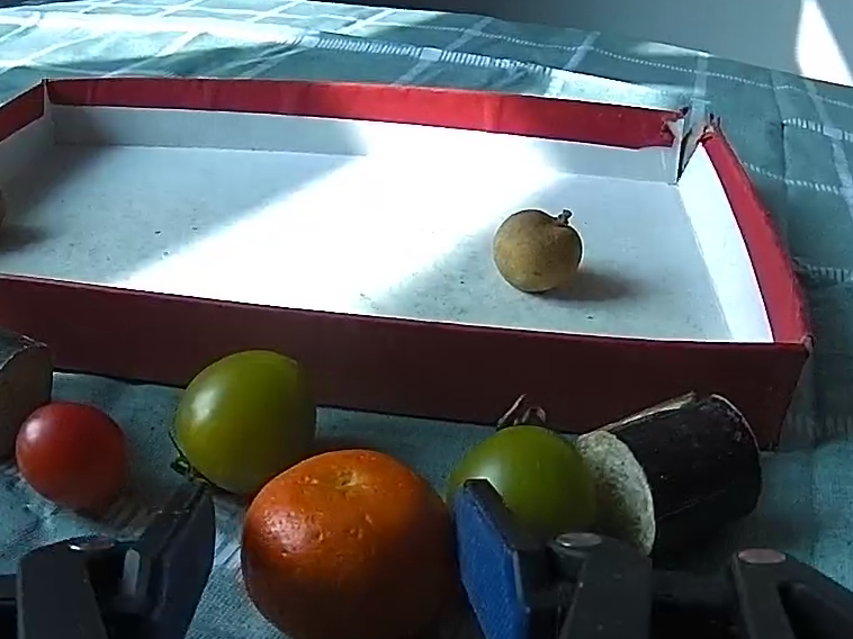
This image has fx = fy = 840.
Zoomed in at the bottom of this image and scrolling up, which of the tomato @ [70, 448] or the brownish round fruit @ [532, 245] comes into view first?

the tomato

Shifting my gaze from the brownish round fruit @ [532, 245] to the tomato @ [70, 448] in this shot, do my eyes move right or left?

left

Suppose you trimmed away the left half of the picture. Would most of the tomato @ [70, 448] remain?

no

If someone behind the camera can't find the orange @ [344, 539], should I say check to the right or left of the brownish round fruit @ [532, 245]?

left

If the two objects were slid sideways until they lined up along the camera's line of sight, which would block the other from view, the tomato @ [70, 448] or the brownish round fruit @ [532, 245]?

the tomato

